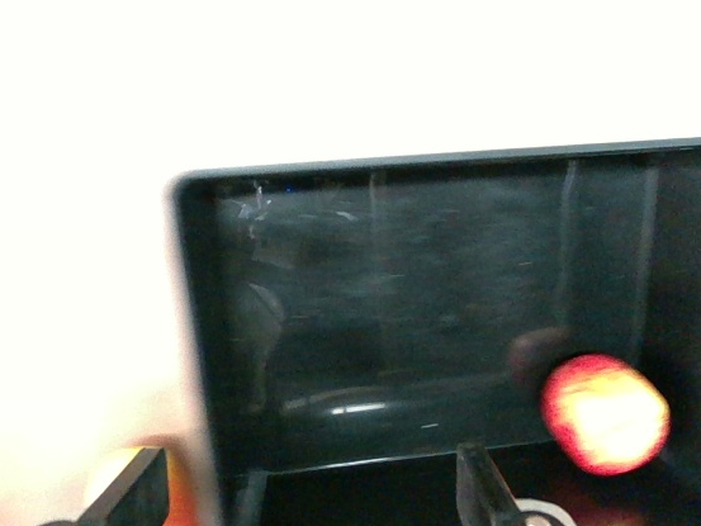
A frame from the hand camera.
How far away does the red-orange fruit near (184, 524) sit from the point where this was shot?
13.3 in
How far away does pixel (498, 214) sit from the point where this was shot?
13.3 in
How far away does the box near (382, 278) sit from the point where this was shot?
13.4 in
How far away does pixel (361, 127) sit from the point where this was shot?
12.4 in
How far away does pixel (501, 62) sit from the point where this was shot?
12.4 in
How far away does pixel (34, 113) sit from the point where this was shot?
11.5 in
